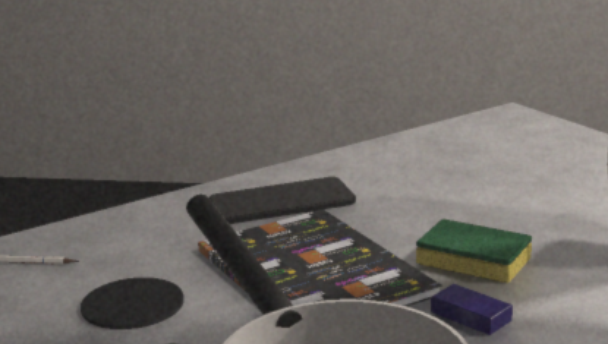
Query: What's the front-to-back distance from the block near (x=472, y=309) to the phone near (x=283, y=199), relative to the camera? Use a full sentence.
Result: How much farther the phone near (x=283, y=199) is than the block near (x=472, y=309) from the camera: 26.8cm.
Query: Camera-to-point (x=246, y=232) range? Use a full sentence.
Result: From where the picture was taken, point (x=246, y=232) is about 107.9cm away.
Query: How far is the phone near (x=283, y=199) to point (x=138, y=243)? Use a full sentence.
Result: Going straight from the phone near (x=283, y=199) to point (x=138, y=243) covers 17.1cm.
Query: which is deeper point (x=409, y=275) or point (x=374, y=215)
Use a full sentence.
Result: Between point (x=374, y=215) and point (x=409, y=275), the one that lies farther from the camera is point (x=374, y=215).
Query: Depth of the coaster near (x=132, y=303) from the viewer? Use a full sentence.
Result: The scene depth at the coaster near (x=132, y=303) is 95.5cm.
